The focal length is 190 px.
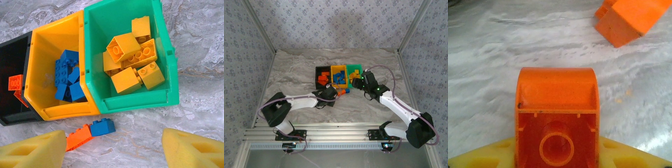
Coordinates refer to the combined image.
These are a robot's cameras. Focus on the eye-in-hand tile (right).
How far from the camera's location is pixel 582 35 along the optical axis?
0.113m

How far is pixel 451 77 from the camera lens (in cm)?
10.8

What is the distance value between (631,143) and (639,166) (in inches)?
1.84

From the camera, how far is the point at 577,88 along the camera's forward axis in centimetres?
7.3

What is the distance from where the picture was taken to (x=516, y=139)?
7.2 cm

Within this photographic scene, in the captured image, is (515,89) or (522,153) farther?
(515,89)

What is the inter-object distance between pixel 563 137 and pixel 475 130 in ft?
0.194

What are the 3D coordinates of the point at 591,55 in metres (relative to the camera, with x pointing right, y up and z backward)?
(0.019, 0.017, -0.114)

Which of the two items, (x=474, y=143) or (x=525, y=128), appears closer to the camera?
(x=525, y=128)

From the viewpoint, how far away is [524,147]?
7.9cm

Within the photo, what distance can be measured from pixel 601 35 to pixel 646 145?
7.1cm

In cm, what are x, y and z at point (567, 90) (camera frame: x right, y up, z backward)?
(0.3, -0.2, -7.3)

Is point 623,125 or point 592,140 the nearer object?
point 592,140

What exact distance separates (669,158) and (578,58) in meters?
0.080

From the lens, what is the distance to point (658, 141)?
0.117m

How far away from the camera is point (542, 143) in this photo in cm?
7.2

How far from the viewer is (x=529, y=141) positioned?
0.258ft

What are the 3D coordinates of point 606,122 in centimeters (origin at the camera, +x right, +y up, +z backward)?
(2.7, -2.3, -11.5)

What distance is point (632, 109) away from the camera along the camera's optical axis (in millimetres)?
116

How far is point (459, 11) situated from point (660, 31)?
12.0 centimetres
